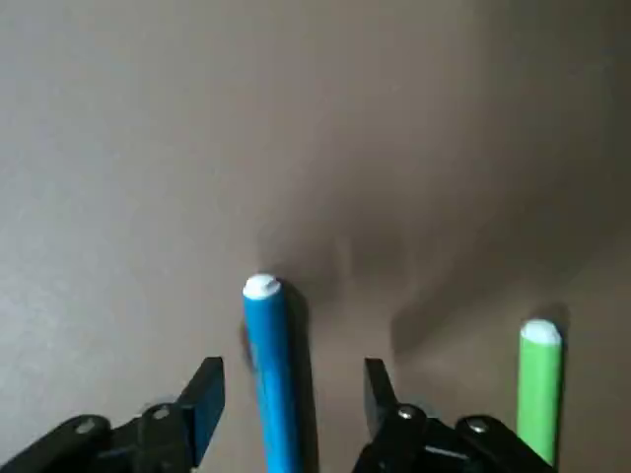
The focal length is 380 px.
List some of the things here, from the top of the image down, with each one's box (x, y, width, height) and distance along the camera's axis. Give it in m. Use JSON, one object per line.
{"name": "blue marker", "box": [243, 274, 57, 199], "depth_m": 0.148}
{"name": "green marker", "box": [518, 319, 44, 146], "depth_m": 0.160}

